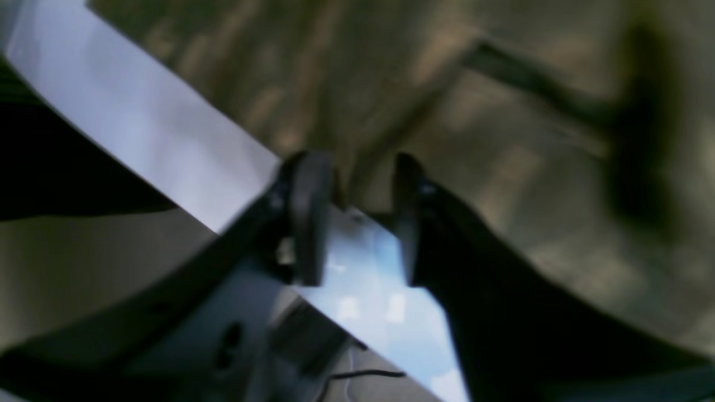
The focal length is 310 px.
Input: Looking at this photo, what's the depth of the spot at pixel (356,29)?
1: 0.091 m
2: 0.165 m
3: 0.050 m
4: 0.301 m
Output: 2
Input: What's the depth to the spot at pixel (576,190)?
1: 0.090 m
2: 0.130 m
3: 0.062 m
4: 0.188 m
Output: 2
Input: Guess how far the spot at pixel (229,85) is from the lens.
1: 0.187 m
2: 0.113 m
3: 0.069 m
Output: 1
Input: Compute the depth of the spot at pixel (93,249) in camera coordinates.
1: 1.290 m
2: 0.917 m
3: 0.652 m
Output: 1
